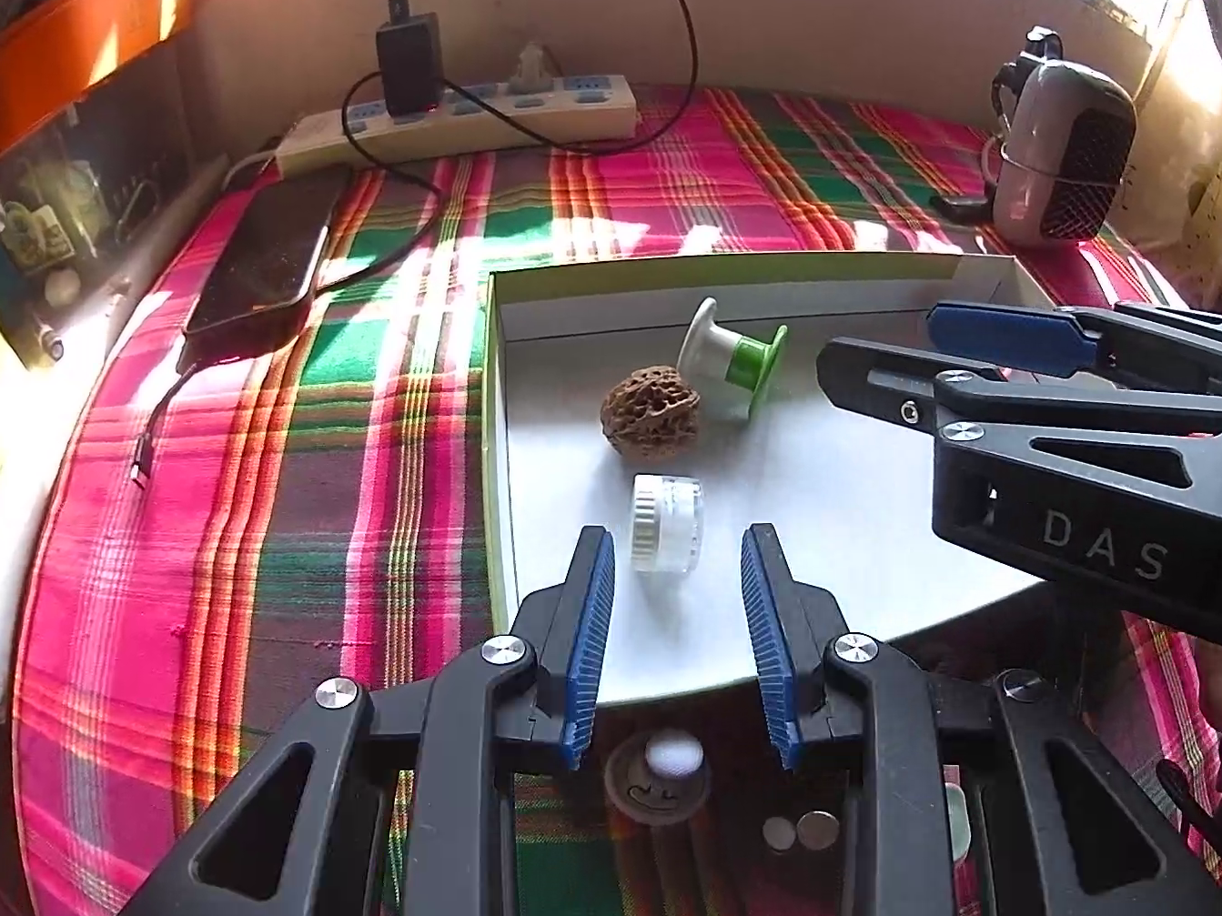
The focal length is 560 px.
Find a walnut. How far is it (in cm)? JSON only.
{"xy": [647, 415], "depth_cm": 16.6}
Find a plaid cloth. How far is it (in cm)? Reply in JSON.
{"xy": [303, 538], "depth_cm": 15.2}
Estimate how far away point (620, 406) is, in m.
0.169
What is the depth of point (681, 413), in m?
0.171
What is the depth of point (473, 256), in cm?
24.9
